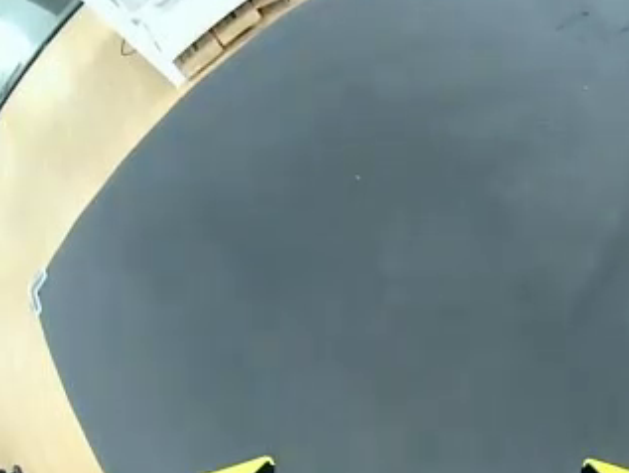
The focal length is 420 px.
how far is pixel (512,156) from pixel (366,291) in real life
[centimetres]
12.8 centimetres or so.
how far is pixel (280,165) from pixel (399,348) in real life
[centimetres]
15.5 centimetres or so.
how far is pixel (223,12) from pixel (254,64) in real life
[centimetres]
125.3 centimetres or so.
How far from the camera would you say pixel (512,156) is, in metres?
Its depth is about 0.244 metres.
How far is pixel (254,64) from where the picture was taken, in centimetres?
About 34.7 centimetres.
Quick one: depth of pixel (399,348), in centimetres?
I'd estimate 23.6 centimetres.
